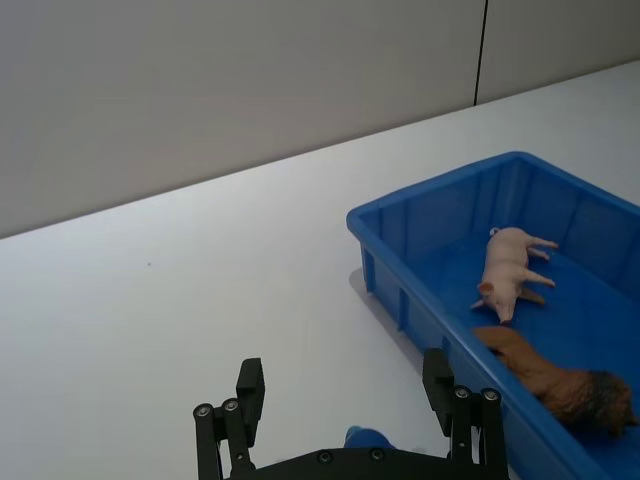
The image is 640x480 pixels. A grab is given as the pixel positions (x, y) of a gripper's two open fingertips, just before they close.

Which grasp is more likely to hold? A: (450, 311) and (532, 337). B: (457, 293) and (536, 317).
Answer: B

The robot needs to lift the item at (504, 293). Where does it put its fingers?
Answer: [[467, 272], [566, 295]]

